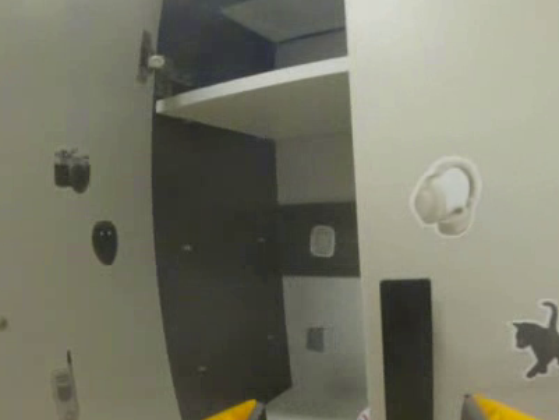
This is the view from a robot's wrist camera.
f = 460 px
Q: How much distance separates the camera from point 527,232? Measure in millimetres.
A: 215 mm.
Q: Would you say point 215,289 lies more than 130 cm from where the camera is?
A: No.
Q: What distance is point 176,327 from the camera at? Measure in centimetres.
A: 46.2 cm.
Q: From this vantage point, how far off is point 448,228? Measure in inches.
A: 9.3 in.
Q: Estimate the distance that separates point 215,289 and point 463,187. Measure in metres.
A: 0.376 m.
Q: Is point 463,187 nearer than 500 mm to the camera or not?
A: Yes.
